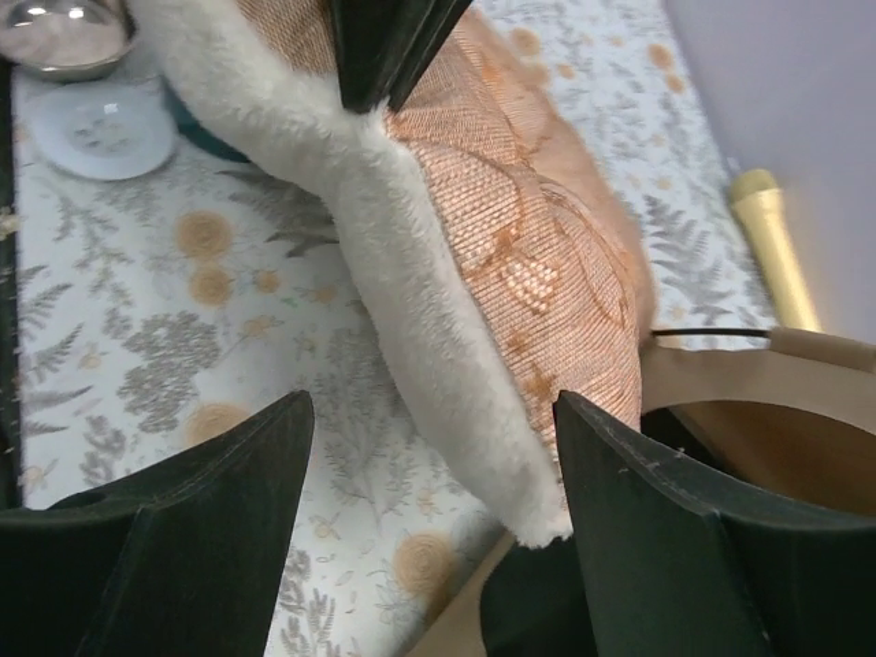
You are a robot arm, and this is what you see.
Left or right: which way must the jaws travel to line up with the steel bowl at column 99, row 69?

Left

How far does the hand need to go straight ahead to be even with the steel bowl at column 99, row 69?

About 13.1 in

